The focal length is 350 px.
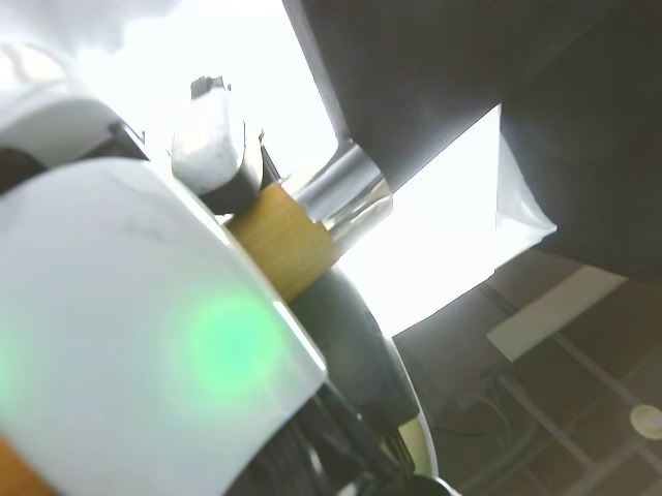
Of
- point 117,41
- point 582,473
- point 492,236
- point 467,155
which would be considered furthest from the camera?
point 582,473

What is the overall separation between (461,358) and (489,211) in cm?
141.1

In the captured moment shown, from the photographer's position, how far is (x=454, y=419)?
74.71 inches

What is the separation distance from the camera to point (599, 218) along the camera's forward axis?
0.65 meters

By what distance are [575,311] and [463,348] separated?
600mm

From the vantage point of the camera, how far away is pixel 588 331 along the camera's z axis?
176.2 centimetres

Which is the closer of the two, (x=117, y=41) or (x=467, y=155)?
(x=117, y=41)

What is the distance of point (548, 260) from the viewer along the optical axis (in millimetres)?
1900

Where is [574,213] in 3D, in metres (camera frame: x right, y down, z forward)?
(0.438, -0.122, 0.638)

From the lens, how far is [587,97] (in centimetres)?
46.2

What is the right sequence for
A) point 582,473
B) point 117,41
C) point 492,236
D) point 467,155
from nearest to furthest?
point 117,41 → point 467,155 → point 492,236 → point 582,473

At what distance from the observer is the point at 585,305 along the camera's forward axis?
1730 mm

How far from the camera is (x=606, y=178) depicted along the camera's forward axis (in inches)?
22.33

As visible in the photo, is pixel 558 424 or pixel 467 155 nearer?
pixel 467 155

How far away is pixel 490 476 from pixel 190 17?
2.29 m

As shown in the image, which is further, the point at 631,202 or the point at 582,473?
the point at 582,473

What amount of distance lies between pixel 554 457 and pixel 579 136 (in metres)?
1.82

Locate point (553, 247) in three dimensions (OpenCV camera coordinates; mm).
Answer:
(457, -66, 736)

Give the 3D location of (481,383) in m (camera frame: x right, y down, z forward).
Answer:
(0.750, 0.583, 1.862)

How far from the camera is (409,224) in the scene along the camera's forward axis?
1.889 ft

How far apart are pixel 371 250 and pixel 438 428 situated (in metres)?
1.67

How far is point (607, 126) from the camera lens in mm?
491

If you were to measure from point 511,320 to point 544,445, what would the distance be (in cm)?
70.0
